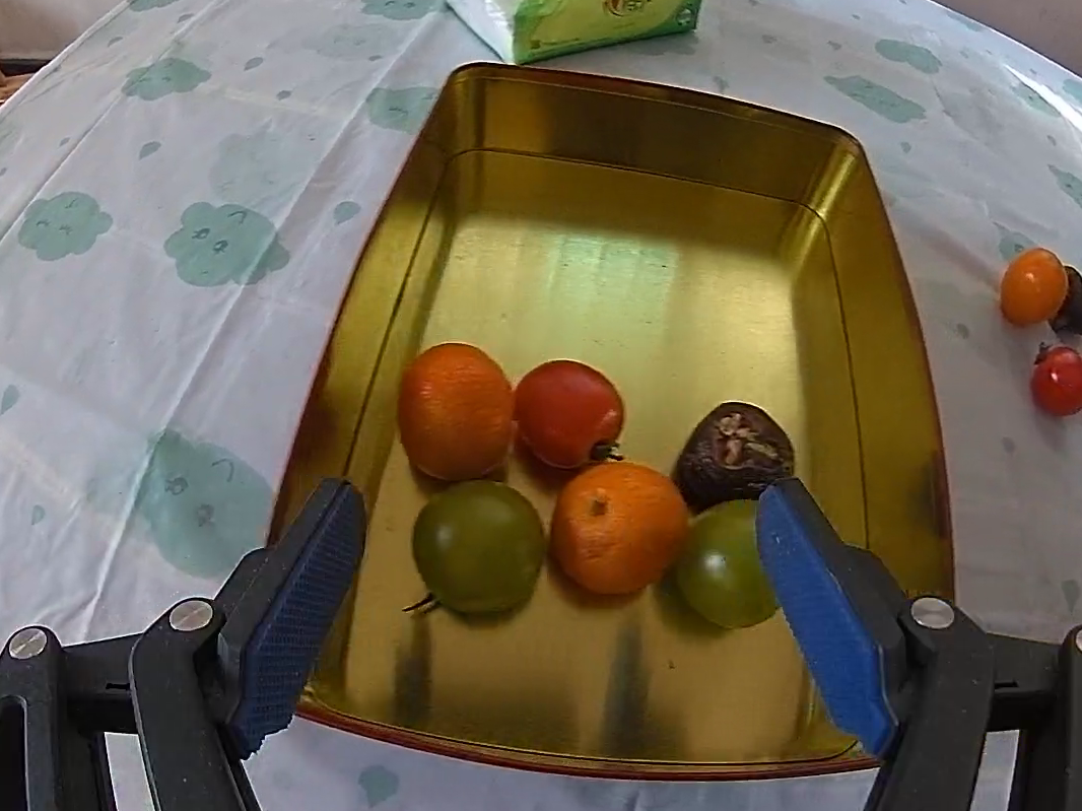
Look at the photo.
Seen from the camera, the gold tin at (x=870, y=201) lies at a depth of 0.22m.
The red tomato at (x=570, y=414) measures 0.03m across.
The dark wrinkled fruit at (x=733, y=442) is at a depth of 0.18m.
